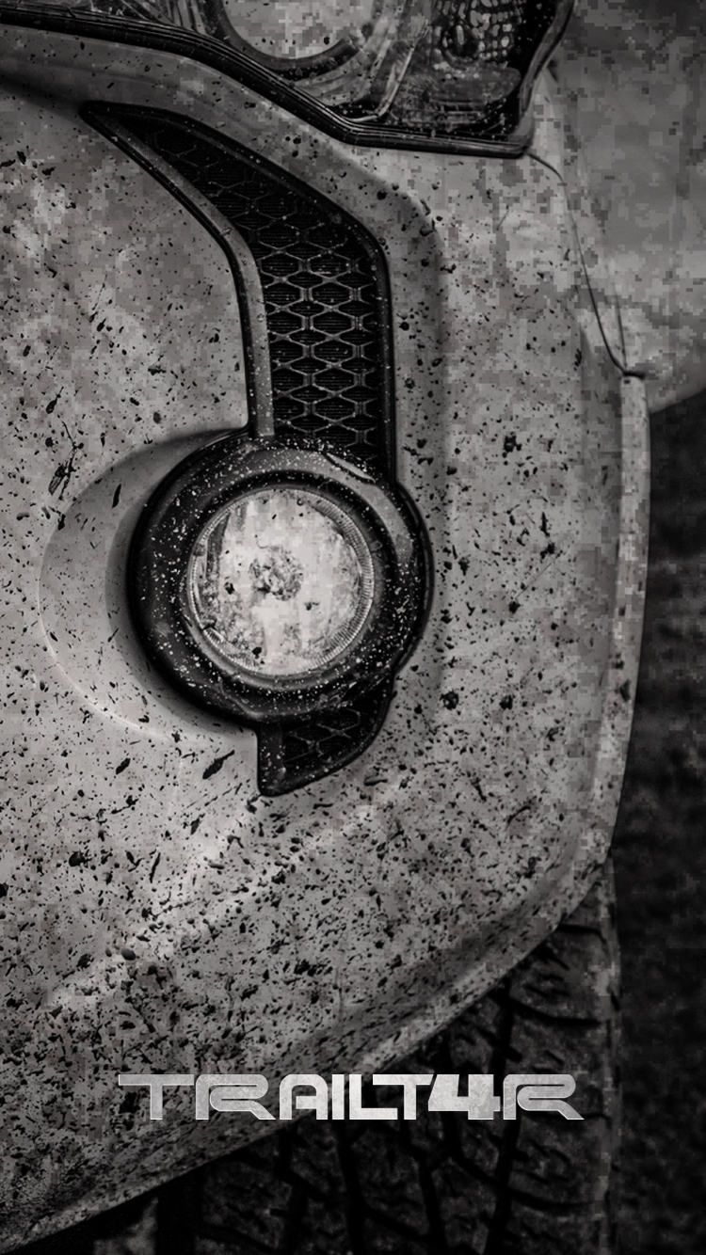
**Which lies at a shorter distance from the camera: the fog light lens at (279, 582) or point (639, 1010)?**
the fog light lens at (279, 582)

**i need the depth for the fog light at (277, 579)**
26.4 inches

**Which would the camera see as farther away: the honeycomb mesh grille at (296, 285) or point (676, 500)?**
point (676, 500)

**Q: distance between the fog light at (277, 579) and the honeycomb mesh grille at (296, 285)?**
5.6 inches

